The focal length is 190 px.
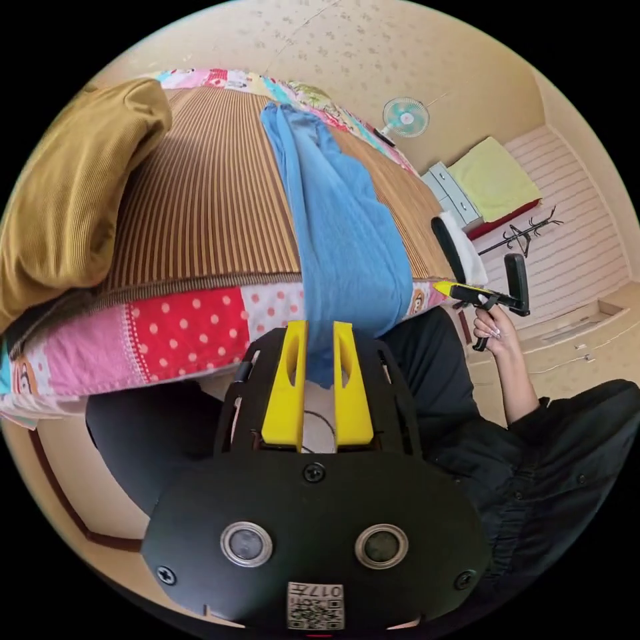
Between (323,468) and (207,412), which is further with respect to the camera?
(207,412)

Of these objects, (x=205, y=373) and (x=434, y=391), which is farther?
(x=434, y=391)

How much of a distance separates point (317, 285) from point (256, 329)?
0.104m

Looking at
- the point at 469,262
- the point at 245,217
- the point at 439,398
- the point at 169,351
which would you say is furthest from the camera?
the point at 469,262

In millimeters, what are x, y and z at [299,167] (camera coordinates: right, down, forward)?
(-48, -326, 298)

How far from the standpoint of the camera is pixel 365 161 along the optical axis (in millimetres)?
587

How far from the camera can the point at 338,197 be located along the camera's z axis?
13.41 inches

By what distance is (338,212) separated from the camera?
326 mm

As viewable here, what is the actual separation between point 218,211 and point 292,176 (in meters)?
0.171

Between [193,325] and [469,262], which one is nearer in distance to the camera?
[193,325]

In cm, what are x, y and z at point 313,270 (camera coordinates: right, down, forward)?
(-1.2, -8.1, 25.7)

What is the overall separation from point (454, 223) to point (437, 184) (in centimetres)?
170.6

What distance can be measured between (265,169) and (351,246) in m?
0.228

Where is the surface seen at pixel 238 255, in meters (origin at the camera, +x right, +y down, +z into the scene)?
(-0.103, -0.089, 0.207)

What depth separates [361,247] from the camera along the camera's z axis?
0.330 meters

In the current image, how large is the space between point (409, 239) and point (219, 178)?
538mm

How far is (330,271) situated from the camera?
0.904ft

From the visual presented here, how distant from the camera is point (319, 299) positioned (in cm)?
25.9

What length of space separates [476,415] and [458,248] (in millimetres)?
746

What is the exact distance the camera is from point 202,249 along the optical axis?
183 mm

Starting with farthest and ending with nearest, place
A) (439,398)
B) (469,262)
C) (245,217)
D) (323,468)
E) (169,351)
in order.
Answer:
(469,262) > (439,398) > (245,217) > (169,351) > (323,468)

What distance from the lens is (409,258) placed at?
476mm

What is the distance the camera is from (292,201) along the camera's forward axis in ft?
0.884
